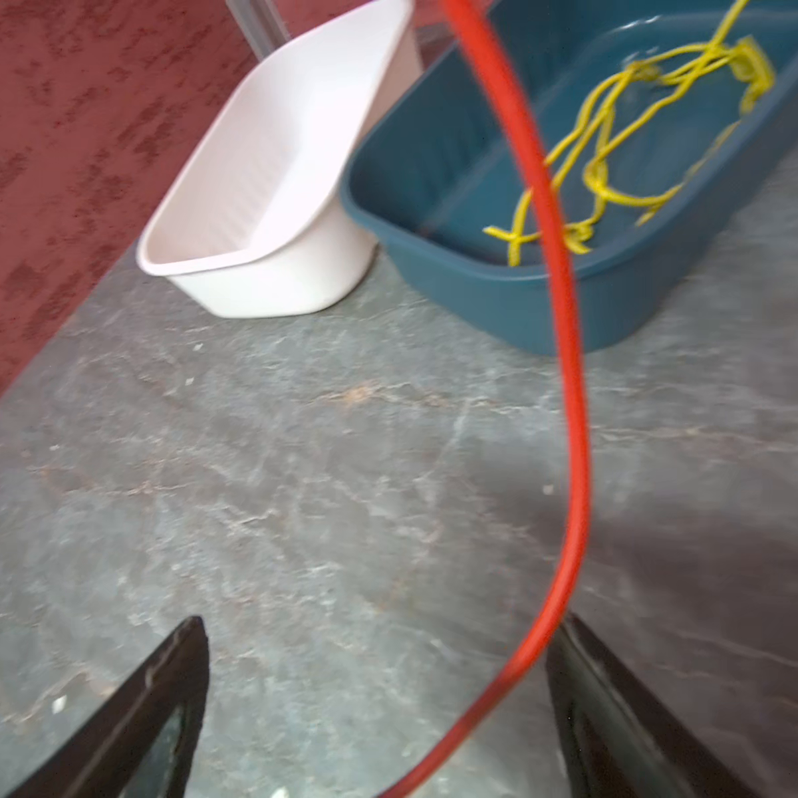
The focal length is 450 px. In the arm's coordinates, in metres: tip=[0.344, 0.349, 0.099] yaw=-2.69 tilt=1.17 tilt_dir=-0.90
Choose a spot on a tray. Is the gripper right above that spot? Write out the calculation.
Tray: at (500, 303)
Spot straight below the gripper: (478, 685)
Error right in the picture ~ 0.040 m
Error up in the picture ~ 0.108 m
Picture right, in the arm's axes = (cos(yaw), sin(yaw)) = (cos(-2.69), sin(-2.69)) = (-0.900, -0.436)
Picture up, in the arm's axes = (-sin(yaw), cos(yaw)) = (0.436, -0.900)
Move = error right * picture right + error up * picture up = 0.040 * (-0.900, -0.436) + 0.108 * (0.436, -0.900) = (0.011, -0.115) m
Goal = tip + move = (0.344, 0.349) + (0.011, -0.115) = (0.355, 0.234) m
Length of the move = sqrt(0.011**2 + (-0.115)**2) = 0.116 m
Lined up (within 0.02 m)? 0.116 >= 0.02, so no
